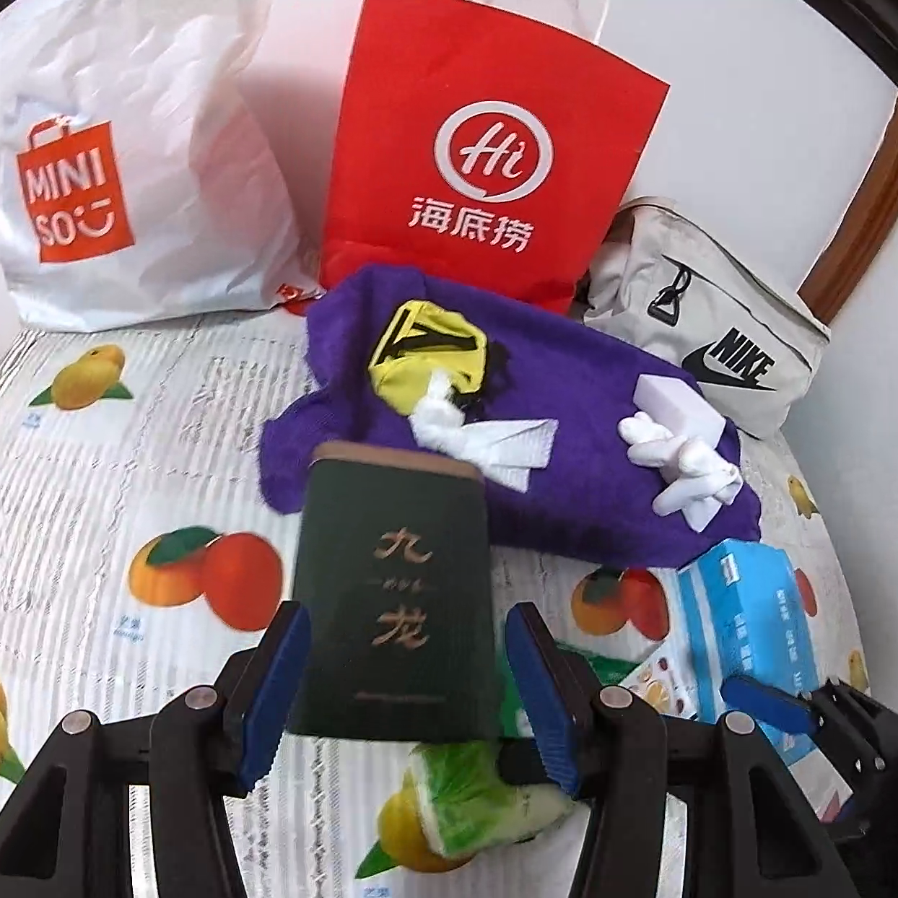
how far the green-wrapped pack @ (473, 799) from the dark green tin @ (398, 604)
0.097 m

Edge to edge, how wide is the dark green tin?
0.075 m

Estimate, in the real 3D scene, the distance from the fruit-print tablecloth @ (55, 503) to the white block @ (679, 409).
0.440 m

I want the one farther from the camera, the beige Nike pouch or the red Haidilao tote.
the beige Nike pouch

